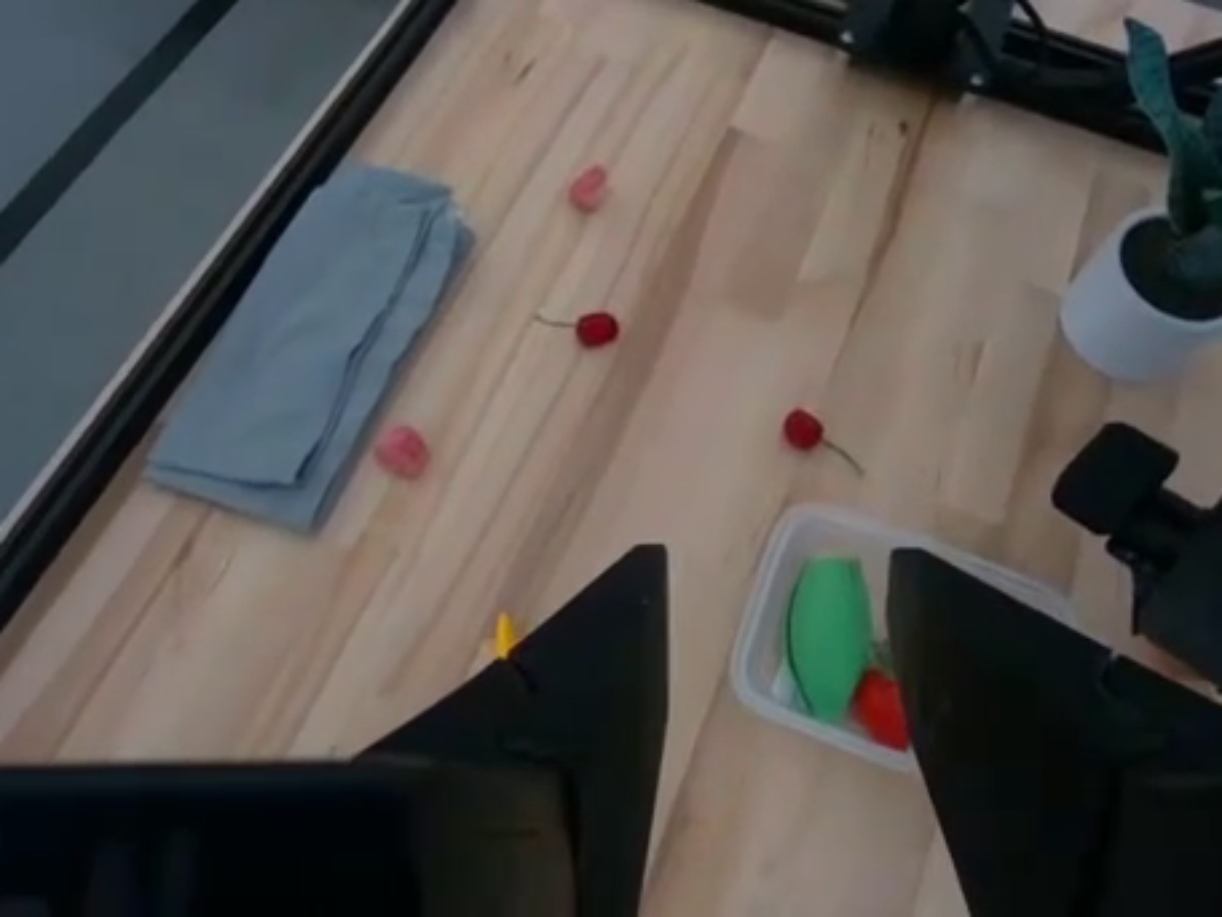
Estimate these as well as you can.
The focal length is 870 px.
### Okay, and how long is the grey cloth at x=314, y=339? Roughly is fine. Write numbers in words.
twenty-five centimetres

### How far from the camera would you say the grey cloth at x=314, y=339 is? Roughly is fine. Write numbers in words.
fifty-six centimetres

